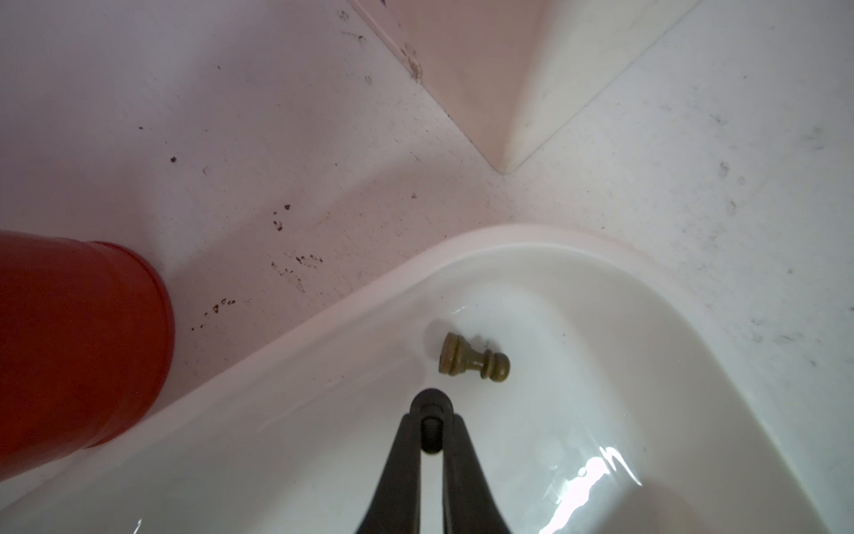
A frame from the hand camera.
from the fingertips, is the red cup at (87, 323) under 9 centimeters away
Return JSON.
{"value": false}
